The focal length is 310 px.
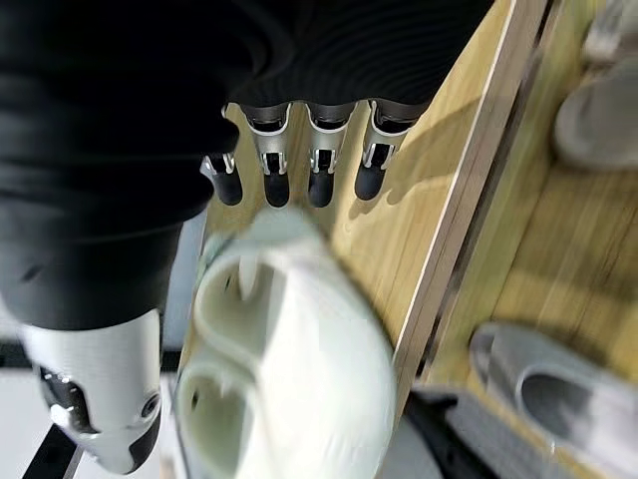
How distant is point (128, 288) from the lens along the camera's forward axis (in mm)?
63

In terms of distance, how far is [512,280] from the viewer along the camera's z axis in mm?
511

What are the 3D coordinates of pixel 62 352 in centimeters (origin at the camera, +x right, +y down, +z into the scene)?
(-4.8, 2.0, 6.3)

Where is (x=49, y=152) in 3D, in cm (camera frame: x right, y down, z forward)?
(-3.8, -1.5, 4.7)

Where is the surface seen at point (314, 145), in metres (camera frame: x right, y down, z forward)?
(0.005, -0.049, 0.141)

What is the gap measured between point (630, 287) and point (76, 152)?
1.857ft

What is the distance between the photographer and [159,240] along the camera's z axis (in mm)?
64

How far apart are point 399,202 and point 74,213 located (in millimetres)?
151

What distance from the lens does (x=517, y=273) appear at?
19.92 inches

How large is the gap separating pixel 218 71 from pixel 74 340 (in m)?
0.058

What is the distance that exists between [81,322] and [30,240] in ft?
0.058

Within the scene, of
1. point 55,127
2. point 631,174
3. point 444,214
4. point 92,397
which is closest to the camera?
point 55,127

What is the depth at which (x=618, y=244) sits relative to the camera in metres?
0.405

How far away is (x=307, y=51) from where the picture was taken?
0.211ft

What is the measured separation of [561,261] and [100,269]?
0.574 metres

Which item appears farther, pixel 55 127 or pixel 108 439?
pixel 108 439

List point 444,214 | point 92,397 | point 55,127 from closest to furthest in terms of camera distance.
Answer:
point 55,127 → point 92,397 → point 444,214

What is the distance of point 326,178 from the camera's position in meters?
0.157

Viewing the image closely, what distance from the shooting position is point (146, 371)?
2.89 inches

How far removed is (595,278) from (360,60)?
0.526m

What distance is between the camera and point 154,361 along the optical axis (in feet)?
0.248

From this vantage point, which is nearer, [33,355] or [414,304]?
[33,355]

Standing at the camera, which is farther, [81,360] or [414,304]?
[414,304]
